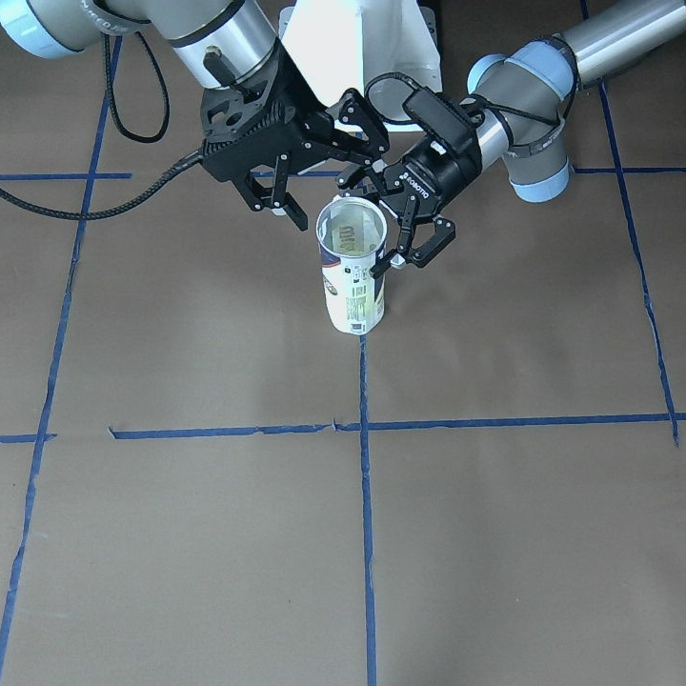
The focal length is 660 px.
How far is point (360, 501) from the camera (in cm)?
79.5
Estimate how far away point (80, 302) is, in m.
0.886
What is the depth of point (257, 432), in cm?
82.5
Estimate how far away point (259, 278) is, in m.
0.916
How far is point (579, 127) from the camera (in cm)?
106.2
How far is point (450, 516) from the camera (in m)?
0.792
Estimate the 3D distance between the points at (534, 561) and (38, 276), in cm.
75.4
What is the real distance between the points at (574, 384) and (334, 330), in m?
0.327
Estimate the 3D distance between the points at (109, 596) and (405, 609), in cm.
33.5
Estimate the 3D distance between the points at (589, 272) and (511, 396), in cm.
23.0
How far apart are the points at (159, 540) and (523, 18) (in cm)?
100.7
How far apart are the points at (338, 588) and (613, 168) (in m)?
0.732
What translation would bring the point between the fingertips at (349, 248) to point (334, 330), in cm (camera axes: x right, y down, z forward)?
-3.2, 8.8, 14.1
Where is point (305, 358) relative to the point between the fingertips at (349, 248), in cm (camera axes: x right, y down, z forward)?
-7.0, 12.7, 12.8
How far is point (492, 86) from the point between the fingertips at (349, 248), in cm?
24.1
